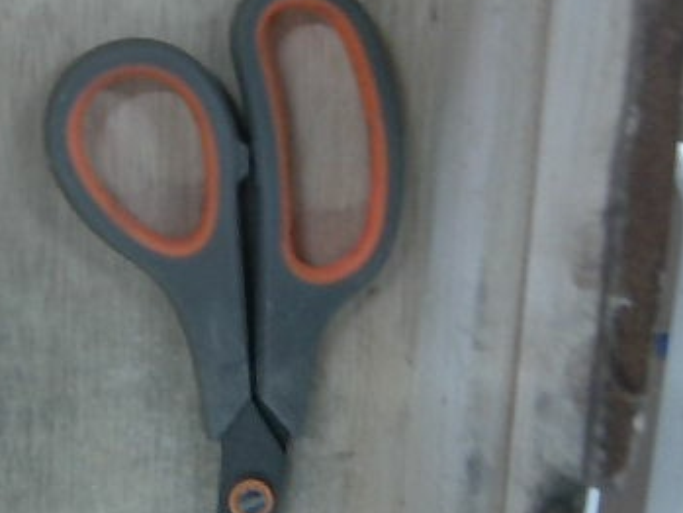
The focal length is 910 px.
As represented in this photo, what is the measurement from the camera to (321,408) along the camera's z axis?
0.729ft

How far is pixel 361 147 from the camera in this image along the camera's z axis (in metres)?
0.210

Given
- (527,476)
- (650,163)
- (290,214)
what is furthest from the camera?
(290,214)

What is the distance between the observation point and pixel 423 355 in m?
0.220

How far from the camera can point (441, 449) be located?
21.2 cm

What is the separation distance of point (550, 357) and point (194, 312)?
0.075 metres

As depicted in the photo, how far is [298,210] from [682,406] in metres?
0.092

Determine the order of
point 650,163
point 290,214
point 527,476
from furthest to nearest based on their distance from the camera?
point 290,214
point 527,476
point 650,163

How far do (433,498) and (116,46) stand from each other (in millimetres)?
126

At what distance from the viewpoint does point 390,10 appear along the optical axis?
0.204 metres

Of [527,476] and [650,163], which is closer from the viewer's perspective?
[650,163]

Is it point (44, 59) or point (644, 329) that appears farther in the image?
point (44, 59)

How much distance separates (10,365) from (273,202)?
0.071 metres

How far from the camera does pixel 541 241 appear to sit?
0.585 ft

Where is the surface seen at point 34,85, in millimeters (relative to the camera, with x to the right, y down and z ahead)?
(-67, -37, 192)

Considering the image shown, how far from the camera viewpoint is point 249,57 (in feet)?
0.644

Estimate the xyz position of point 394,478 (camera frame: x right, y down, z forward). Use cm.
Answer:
(1.3, 5.5, 23.0)

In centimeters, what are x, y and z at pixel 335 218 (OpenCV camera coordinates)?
(-0.2, -0.9, 21.2)

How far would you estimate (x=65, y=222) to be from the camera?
19.9 cm

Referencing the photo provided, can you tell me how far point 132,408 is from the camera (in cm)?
21.1

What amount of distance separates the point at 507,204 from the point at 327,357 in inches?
2.31

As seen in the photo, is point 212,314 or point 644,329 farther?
point 212,314

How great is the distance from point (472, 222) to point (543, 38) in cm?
4.3
